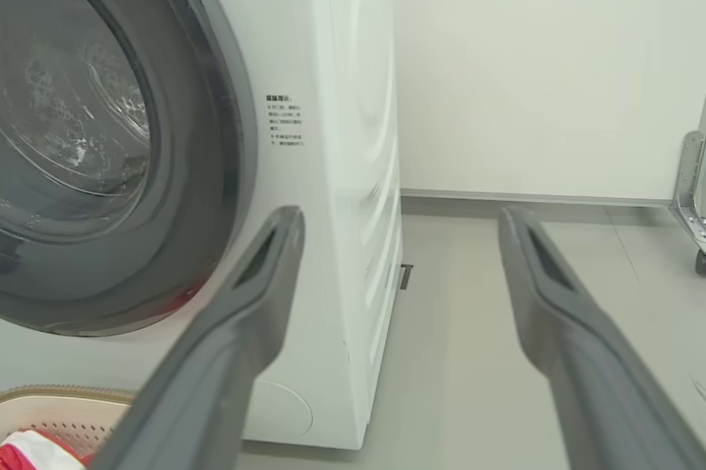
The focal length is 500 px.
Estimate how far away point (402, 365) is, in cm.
74.6
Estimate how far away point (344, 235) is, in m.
0.482
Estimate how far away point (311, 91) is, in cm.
40.3
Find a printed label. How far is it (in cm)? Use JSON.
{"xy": [284, 112], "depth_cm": 41.3}
